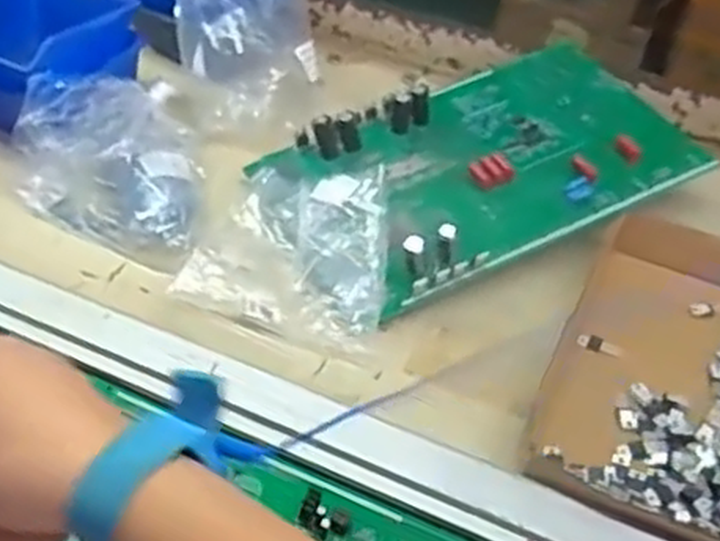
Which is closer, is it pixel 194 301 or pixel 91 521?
pixel 91 521

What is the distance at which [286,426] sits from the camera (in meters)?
0.524

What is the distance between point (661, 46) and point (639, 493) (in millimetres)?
2504

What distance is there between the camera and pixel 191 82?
0.765m

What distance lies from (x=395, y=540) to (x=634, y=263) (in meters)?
0.294

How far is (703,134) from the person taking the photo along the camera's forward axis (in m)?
0.790

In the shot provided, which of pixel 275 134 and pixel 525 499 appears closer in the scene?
pixel 525 499

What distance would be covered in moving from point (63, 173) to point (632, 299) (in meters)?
0.433

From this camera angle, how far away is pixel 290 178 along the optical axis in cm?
69.0

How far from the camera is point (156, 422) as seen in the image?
308 millimetres

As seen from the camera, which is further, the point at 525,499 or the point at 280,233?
the point at 280,233

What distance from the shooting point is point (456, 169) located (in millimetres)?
688

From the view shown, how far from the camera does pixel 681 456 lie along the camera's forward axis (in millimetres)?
539

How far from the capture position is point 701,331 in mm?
620

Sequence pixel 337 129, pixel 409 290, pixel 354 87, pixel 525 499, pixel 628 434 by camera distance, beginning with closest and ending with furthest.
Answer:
1. pixel 525 499
2. pixel 628 434
3. pixel 409 290
4. pixel 337 129
5. pixel 354 87

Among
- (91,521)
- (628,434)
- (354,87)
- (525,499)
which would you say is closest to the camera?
(91,521)

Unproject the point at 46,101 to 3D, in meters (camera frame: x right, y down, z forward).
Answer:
(-0.227, -0.122, 0.642)

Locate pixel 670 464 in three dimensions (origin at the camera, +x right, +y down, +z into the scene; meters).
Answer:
(0.182, 0.114, 0.537)

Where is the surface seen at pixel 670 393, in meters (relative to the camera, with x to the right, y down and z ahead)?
(0.193, 0.077, 0.569)

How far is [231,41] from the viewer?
28.67 inches

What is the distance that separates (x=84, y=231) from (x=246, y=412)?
8.84 inches

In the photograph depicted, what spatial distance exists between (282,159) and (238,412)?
0.252m
